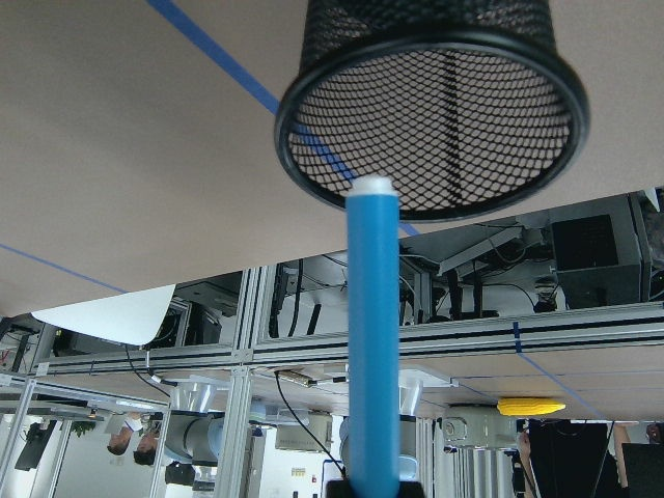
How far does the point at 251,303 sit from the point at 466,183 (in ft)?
4.10

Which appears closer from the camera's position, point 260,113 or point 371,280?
point 371,280

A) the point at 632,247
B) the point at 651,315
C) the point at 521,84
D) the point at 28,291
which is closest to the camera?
the point at 521,84

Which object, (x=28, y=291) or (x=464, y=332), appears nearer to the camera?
(x=28, y=291)

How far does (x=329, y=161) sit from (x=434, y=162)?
0.04 metres

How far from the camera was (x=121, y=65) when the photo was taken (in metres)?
0.26

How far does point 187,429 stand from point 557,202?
1.43m

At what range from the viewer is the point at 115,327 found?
4.102 feet

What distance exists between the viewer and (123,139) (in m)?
0.32

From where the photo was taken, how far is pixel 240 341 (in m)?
1.34

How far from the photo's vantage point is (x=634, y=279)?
1.33 metres

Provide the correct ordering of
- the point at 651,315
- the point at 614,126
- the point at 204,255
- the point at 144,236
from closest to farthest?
the point at 614,126
the point at 144,236
the point at 204,255
the point at 651,315

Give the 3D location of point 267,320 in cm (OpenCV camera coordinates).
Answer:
(-18.4, 20.6, 135.4)

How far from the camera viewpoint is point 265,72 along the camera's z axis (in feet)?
0.84

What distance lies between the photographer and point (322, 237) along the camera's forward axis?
44.2 cm

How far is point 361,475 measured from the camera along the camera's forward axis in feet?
0.42

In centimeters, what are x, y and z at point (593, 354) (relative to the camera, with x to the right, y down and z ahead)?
(49.0, 20.1, 89.5)

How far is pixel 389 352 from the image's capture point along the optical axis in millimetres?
129

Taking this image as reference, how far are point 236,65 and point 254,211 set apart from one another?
6.47 inches

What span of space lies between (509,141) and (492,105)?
16mm

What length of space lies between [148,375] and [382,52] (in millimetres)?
1597

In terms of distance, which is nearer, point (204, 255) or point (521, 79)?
point (521, 79)

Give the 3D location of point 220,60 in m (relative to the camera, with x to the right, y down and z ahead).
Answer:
(-0.059, -0.098, 0.251)
